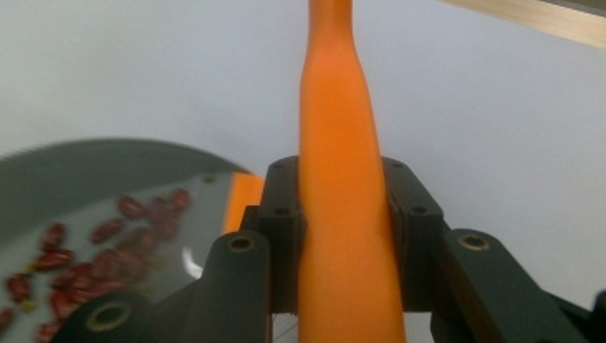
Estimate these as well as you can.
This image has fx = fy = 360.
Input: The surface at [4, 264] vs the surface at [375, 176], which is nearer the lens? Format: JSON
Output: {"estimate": "surface at [375, 176]"}
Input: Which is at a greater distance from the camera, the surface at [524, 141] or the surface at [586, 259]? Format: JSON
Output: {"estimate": "surface at [524, 141]"}
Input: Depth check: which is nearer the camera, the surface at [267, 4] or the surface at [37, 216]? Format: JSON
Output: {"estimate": "surface at [37, 216]"}
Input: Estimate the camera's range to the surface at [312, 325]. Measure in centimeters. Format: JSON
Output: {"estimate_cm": 7.3}
